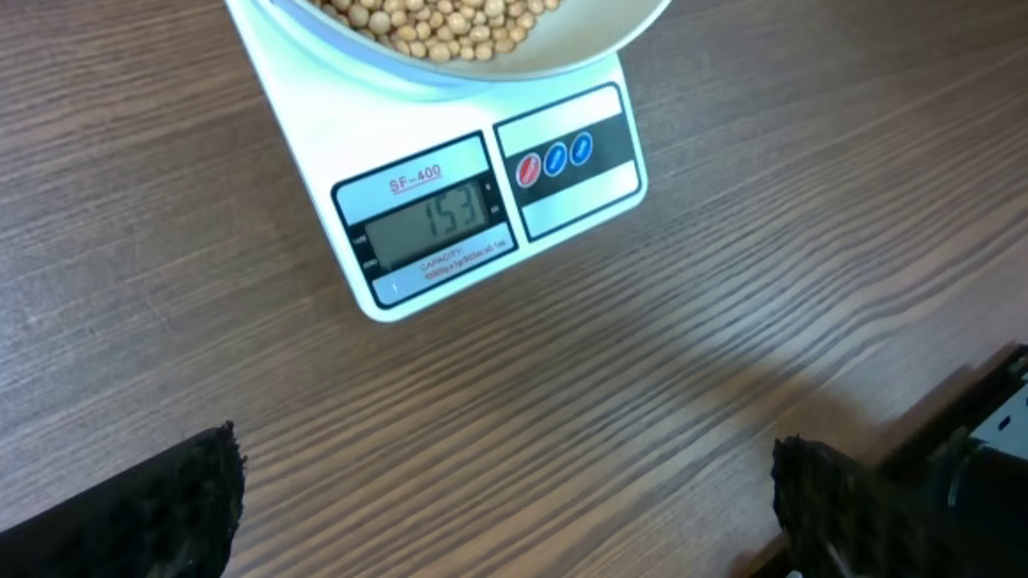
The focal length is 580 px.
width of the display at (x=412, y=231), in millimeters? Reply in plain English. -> A gripper closing on the display at (x=412, y=231) needs an opening of about 21 mm.
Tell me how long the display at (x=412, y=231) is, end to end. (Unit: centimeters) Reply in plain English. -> The estimate for the length of the display at (x=412, y=231) is 4.9 cm.
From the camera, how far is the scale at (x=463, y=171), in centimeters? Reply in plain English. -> In camera coordinates, the scale at (x=463, y=171) has a depth of 24.3 cm.
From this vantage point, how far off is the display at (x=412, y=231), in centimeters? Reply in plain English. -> The display at (x=412, y=231) sits 23.8 cm from the camera.
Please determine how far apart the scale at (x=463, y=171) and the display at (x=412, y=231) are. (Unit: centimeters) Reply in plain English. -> A straight line from the scale at (x=463, y=171) to the display at (x=412, y=231) would be 3.3 cm long.
